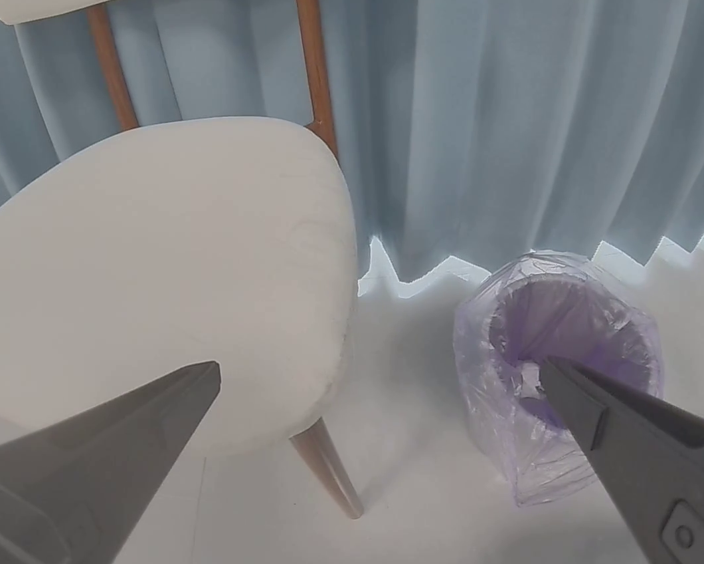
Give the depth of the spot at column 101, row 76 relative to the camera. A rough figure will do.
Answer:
36 centimeters
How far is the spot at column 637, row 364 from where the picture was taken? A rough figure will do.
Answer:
34 centimeters
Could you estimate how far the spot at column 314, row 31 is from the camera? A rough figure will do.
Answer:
33 centimeters
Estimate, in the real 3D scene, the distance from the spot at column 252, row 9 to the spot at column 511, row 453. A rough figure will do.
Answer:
64 centimeters
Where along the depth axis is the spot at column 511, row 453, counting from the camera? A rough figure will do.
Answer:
35 centimeters
